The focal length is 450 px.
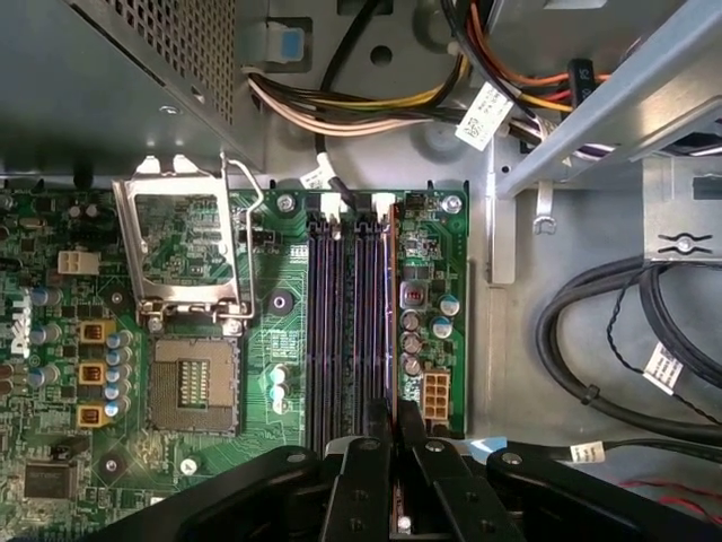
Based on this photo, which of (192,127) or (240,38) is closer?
(192,127)

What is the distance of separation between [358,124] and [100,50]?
115 mm

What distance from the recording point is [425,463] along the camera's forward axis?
0.108 m

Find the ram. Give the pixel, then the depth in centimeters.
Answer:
(394, 414), 15.1 centimeters

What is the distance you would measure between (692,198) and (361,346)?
0.421 feet

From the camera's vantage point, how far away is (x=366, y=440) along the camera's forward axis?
0.125 metres

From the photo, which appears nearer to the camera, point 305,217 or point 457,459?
point 457,459

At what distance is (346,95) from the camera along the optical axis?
0.638 feet

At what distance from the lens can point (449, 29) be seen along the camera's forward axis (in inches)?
8.03

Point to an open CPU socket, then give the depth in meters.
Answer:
(196,383), 0.196 meters

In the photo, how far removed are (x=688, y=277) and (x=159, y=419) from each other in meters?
0.242

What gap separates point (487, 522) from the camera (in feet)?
0.258

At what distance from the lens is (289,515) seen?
0.329 ft

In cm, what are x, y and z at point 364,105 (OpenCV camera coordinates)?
(0.1, -7.4, 19.4)

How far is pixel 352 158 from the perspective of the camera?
20.5 centimetres

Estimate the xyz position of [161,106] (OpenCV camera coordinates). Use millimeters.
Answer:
(-58, -49, 129)

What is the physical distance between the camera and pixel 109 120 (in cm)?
14.0

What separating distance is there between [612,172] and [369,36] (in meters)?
0.122

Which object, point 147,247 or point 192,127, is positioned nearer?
point 192,127
